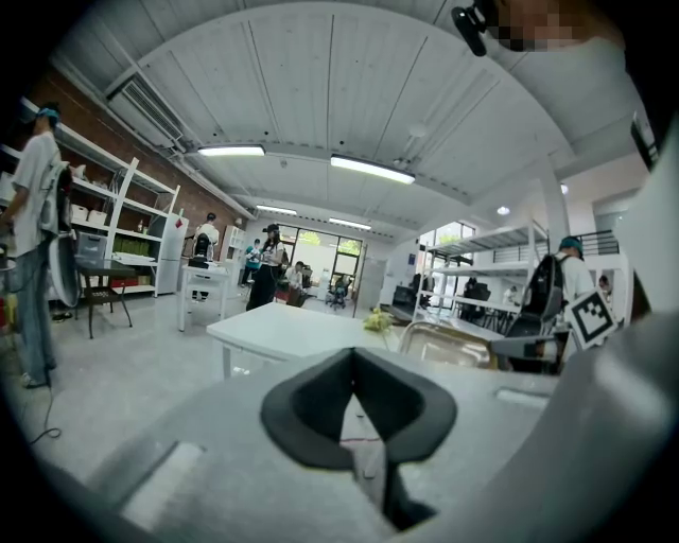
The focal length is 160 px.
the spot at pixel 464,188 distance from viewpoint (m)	2.17
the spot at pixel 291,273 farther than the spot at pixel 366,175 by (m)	0.85
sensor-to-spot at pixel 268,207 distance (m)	4.05
